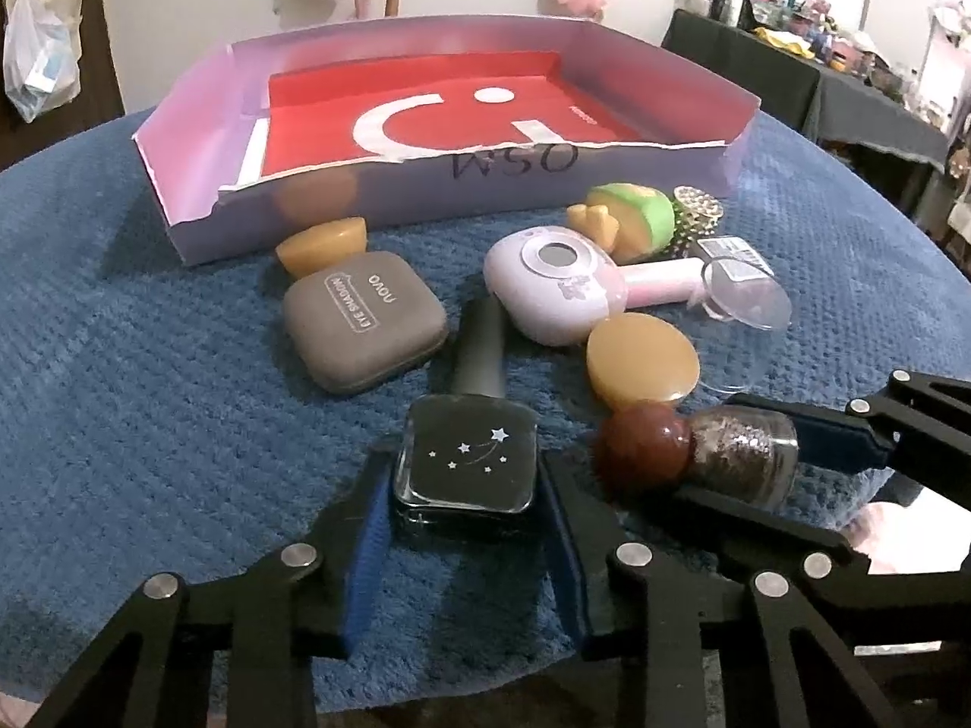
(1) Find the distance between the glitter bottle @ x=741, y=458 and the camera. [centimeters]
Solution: Maybe 10.5 cm.
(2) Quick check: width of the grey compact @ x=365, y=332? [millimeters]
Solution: Probably around 49 mm.
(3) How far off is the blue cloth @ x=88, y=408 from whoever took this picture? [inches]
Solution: Around 5.3 in.
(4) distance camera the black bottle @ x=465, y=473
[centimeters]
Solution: About 10.9 cm.
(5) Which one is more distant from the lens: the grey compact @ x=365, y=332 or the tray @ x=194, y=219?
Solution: It's the tray.
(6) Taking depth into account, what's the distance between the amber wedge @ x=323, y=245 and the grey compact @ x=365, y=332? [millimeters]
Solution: Roughly 49 mm.
